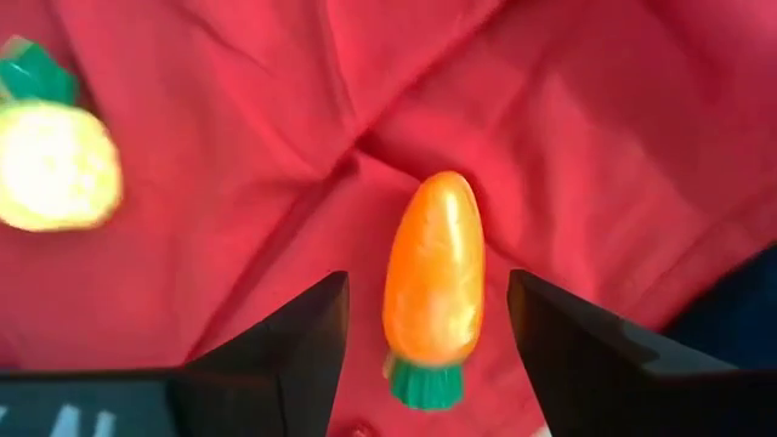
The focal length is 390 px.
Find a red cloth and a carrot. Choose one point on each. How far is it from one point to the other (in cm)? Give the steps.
Red cloth: at (284, 107), depth: about 15.0 cm
Carrot: at (432, 299), depth: about 13.8 cm
Offset across the image: about 9.0 cm
Depth offset = 15.0 - 13.8 = 1.2 cm
Distance = sqrt(offset across the image^2 + depth offset^2) = sqrt(9.0^2 + 1.2^2) = 9.1 cm
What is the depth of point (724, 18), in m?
0.115
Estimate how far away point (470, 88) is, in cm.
14.8
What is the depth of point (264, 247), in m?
0.173
